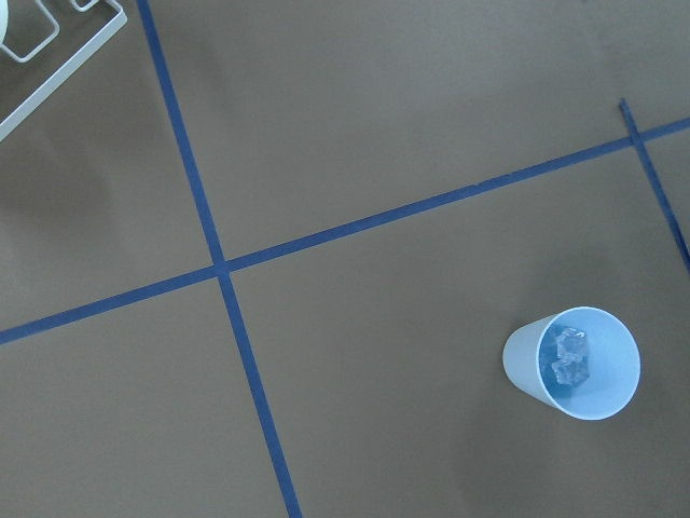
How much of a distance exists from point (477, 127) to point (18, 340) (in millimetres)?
427

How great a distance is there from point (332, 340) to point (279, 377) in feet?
0.172

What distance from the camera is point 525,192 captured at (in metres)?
0.455

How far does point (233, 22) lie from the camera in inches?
17.89

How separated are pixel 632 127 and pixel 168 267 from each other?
444 mm

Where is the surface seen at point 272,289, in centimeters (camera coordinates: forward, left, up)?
(42.0, 6.1, -2.3)

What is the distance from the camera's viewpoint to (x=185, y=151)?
43.2cm

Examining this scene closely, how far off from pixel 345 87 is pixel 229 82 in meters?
0.104

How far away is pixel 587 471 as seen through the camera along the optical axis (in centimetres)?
42.2

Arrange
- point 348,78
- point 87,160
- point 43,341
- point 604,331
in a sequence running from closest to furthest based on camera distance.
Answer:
point 604,331 < point 43,341 < point 87,160 < point 348,78

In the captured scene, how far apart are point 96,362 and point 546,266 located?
387 mm

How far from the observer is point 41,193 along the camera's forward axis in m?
0.415

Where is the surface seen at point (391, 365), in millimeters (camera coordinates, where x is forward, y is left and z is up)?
(420, -39, -87)

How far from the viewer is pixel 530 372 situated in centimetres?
36.0

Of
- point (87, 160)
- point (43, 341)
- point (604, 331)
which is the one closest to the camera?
point (604, 331)

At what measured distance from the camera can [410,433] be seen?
41.3cm

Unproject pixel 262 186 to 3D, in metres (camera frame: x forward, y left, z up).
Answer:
(0.433, 0.072, 0.065)

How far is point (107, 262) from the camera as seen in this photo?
41.1cm

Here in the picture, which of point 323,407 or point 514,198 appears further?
point 514,198

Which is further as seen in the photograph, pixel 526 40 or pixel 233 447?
pixel 526 40

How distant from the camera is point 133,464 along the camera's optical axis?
1.278ft

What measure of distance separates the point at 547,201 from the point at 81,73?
0.427 m

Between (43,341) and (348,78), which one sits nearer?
(43,341)
